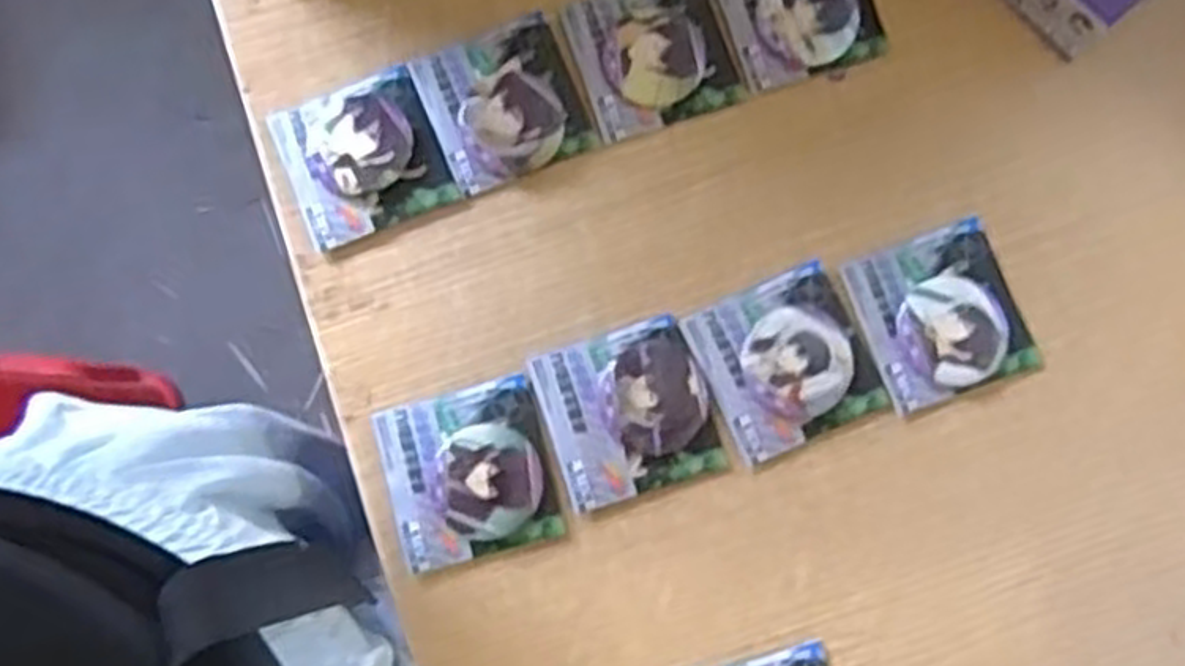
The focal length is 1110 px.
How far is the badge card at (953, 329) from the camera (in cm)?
58.6
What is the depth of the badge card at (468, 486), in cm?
56.5
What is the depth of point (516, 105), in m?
0.599
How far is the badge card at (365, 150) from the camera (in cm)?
60.1
